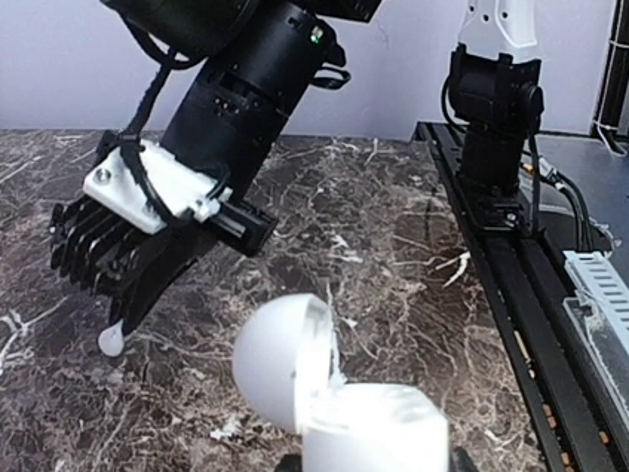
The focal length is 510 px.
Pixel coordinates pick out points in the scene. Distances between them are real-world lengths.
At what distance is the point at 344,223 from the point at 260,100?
0.713 ft

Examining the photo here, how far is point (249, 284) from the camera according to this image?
0.373m

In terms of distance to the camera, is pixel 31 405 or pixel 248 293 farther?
pixel 248 293

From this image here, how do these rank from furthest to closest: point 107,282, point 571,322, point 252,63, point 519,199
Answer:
1. point 519,199
2. point 571,322
3. point 252,63
4. point 107,282

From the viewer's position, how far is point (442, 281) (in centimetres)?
38.0

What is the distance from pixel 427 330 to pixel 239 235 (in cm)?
15.2

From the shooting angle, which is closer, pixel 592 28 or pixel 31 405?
pixel 31 405

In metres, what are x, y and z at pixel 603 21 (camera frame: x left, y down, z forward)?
(-0.414, -0.308, 0.607)

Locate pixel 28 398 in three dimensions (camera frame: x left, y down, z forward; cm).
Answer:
(17.2, 9.8, 26.4)

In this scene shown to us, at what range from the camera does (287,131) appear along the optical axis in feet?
2.377

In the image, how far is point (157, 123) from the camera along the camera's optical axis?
717 millimetres

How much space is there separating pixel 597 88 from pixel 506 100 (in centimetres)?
36.6

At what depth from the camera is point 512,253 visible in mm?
420

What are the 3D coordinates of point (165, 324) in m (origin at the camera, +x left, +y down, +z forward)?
(0.100, 0.060, 0.330)

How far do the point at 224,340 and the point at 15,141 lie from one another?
49.6cm

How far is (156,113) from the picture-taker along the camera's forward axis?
709 millimetres

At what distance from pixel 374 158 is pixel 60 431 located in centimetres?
44.5

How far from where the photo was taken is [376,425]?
7.0 cm

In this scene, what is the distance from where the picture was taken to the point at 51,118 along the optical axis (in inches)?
28.83

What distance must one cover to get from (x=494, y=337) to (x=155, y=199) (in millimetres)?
241

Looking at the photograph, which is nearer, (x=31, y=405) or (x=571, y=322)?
(x=31, y=405)

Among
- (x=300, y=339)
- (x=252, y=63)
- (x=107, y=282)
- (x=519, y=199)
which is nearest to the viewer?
(x=300, y=339)

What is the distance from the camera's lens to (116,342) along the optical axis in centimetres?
27.9
